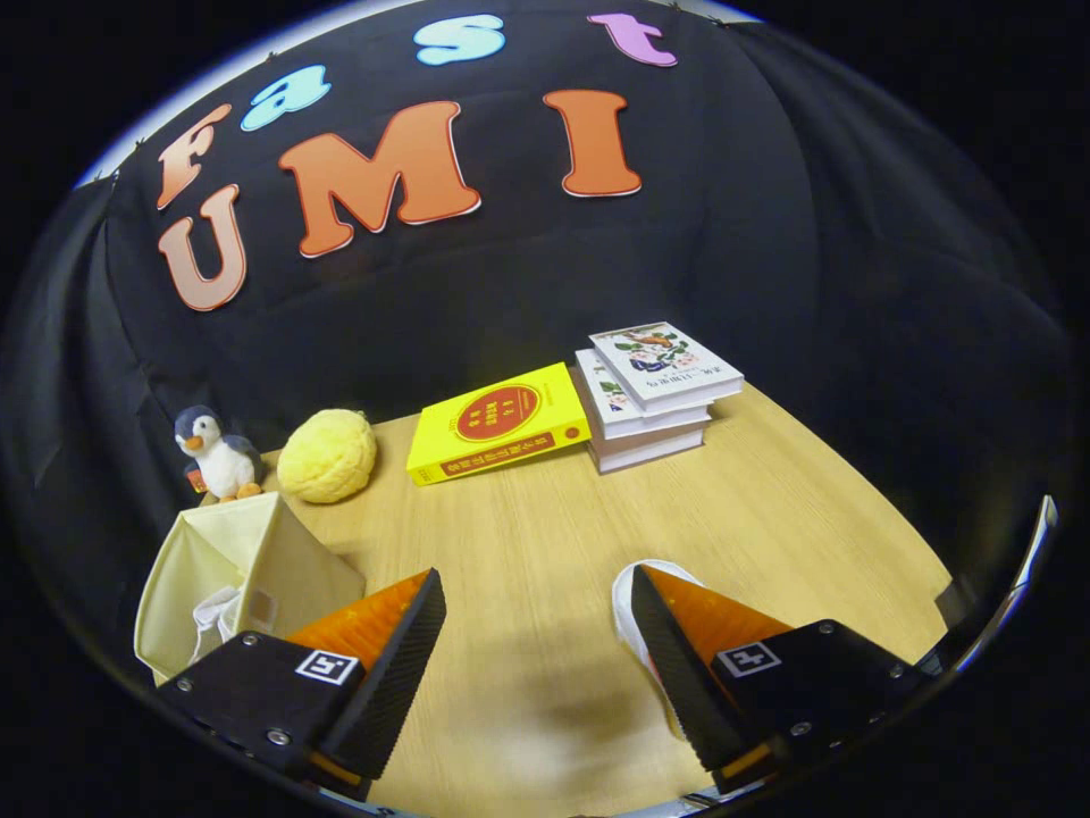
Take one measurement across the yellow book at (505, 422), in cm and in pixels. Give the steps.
Actual size ≈ 25.2 cm
Edge pixels: (410, 452), (580, 399)
Apparent size = √((580 − 410)² + (452 − 399)²) = 178 px
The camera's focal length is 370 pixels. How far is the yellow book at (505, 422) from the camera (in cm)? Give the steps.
Distance = focal length × actual size / apparent size = 370 × 25.2 / 178 = 52.4 cm
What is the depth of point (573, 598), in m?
0.32
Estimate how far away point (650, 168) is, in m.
0.53
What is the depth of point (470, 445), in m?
0.48
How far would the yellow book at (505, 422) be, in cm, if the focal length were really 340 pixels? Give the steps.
Distance = focal length × actual size / apparent size = 340 × 25.2 / 178 = 48.1 cm
